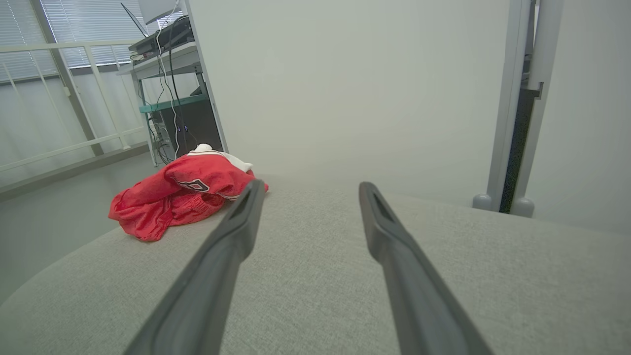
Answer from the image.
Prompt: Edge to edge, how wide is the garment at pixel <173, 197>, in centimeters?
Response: 10.4

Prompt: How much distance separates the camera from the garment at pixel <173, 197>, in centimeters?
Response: 41.7

